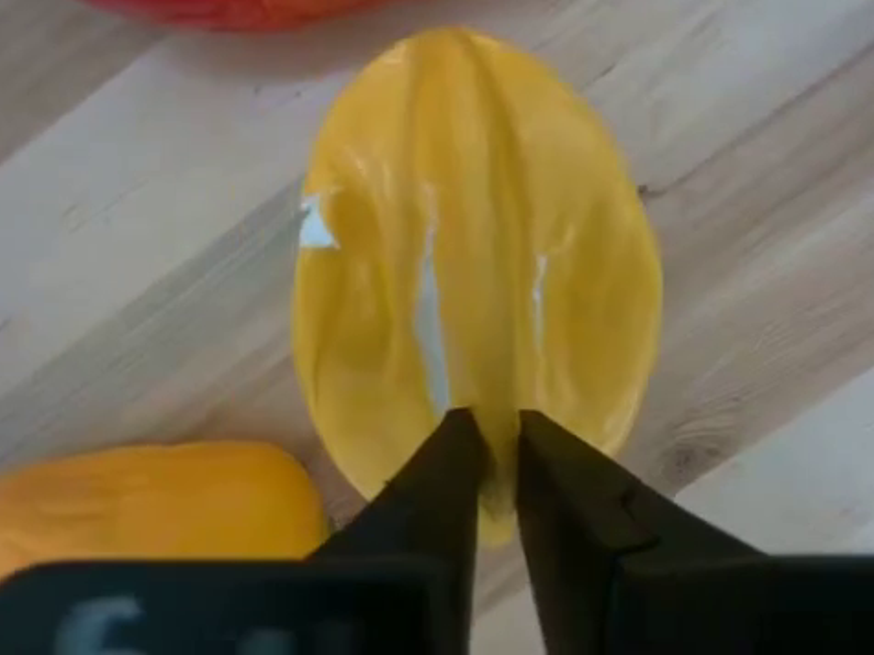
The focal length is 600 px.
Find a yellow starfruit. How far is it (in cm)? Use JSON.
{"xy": [478, 270], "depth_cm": 10.6}
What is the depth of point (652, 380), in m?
0.168
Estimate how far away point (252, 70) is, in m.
0.145
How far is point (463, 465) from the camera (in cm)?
8.2
